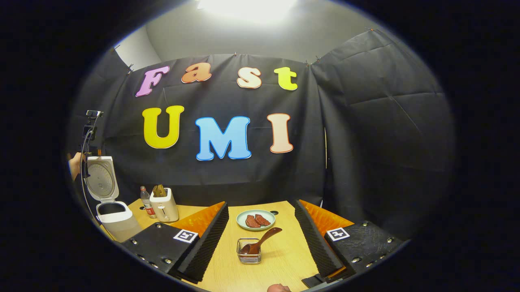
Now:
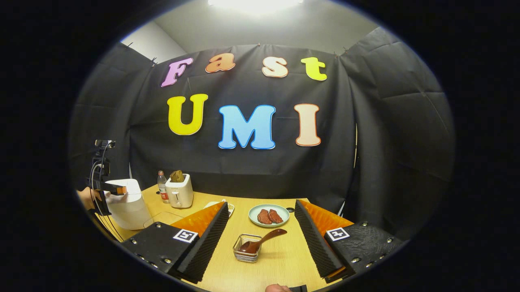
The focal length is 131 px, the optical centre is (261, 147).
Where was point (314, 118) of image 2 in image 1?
[286, 127]
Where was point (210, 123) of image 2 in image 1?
[187, 136]
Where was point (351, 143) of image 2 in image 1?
[321, 147]
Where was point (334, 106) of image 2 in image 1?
[304, 114]
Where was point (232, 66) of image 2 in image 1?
[208, 77]
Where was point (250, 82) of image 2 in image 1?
[226, 93]
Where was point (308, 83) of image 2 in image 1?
[280, 93]
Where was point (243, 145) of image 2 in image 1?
[221, 156]
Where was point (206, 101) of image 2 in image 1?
[182, 113]
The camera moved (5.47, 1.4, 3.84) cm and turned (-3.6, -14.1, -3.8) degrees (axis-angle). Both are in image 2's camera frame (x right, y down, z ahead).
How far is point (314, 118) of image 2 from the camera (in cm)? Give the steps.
In image 1: (286, 127)
Lens distortion: too large to triangulate
Depth by eye ≈ 76.8 cm
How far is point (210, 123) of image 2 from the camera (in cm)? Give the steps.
In image 1: (187, 136)
Lens distortion: too large to triangulate
Depth by eye ≈ 79.1 cm
